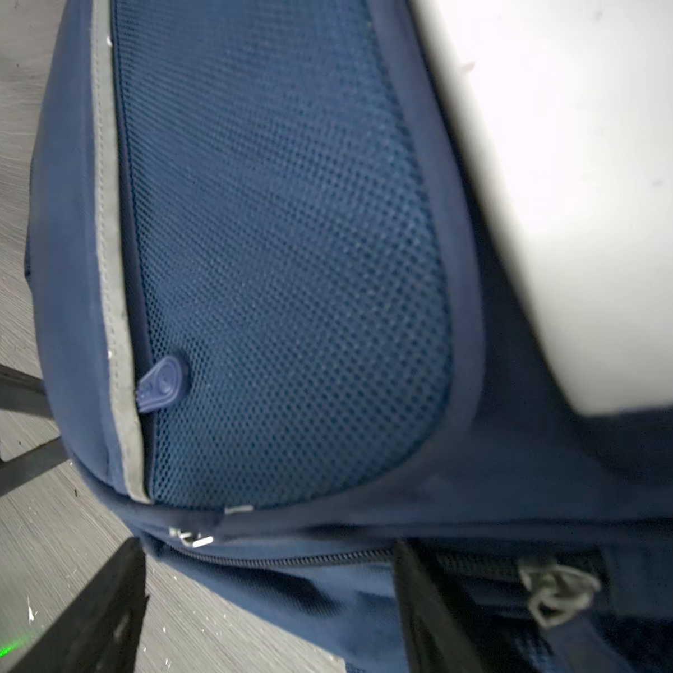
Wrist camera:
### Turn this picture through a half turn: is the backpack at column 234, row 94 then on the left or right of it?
right

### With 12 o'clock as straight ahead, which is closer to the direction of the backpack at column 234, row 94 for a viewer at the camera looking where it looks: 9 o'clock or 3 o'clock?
9 o'clock

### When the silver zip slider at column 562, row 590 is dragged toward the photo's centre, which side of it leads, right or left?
left

